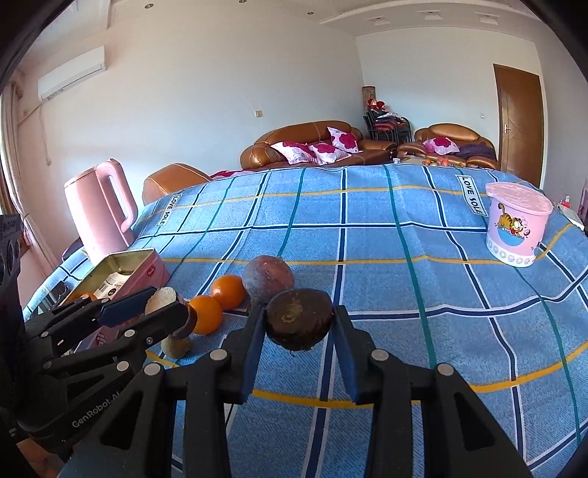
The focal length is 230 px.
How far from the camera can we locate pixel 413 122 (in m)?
3.152

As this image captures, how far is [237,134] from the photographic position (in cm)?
234.6

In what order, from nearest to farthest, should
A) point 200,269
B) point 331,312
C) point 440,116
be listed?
point 331,312 → point 200,269 → point 440,116

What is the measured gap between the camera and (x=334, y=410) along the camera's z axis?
0.397 ft

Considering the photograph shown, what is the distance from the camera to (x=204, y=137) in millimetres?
2109

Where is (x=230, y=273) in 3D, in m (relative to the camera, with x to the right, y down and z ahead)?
(-0.081, 0.025, 0.270)

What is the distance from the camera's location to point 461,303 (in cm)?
16.6

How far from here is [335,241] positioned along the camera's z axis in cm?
28.9

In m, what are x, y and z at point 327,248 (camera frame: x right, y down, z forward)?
(0.039, -0.006, 0.279)

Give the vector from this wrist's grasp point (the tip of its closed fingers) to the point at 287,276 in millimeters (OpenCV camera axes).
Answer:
(-9, -15, 74)

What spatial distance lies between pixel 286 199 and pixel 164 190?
1033 millimetres

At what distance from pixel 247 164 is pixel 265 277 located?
2473 millimetres

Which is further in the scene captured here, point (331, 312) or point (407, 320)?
point (407, 320)

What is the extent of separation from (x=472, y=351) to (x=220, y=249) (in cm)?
32.9

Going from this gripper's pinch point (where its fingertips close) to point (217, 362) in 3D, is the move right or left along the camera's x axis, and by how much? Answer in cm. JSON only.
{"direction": "left", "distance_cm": 2.9}

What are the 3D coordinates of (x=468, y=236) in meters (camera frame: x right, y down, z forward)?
(0.243, -0.024, 0.251)

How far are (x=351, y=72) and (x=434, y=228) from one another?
4434 millimetres

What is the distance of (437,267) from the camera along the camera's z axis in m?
0.212

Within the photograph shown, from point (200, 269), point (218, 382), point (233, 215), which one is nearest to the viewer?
point (218, 382)

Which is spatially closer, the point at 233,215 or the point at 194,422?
the point at 194,422

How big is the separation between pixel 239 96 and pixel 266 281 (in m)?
2.808

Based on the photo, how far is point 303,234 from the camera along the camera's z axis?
31.4cm

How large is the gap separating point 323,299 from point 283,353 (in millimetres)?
85

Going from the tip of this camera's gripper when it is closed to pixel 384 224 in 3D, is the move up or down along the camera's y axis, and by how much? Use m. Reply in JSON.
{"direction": "up", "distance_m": 0.077}

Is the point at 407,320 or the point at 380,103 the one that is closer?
the point at 407,320

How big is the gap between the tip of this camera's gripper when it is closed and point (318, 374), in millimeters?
57

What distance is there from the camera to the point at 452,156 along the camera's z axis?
2.270 m
